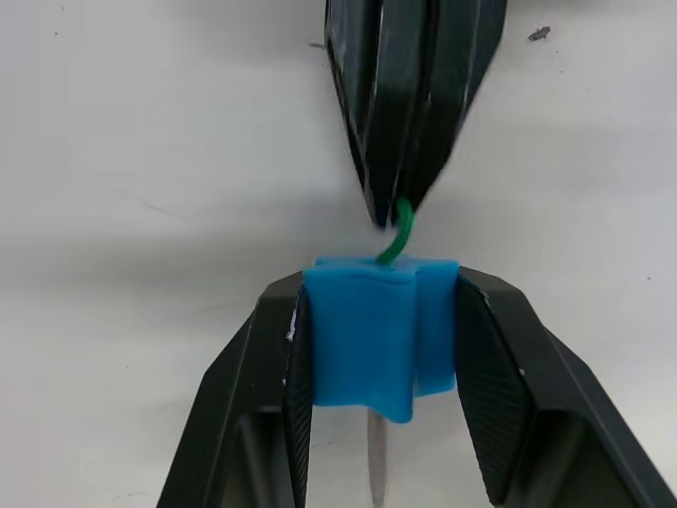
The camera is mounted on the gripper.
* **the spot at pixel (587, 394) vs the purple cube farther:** Not in the image
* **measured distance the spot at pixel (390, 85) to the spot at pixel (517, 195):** 5 cm
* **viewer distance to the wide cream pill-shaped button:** Can't see any wide cream pill-shaped button
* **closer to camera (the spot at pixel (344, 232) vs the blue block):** The blue block
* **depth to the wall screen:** No wall screen in this image
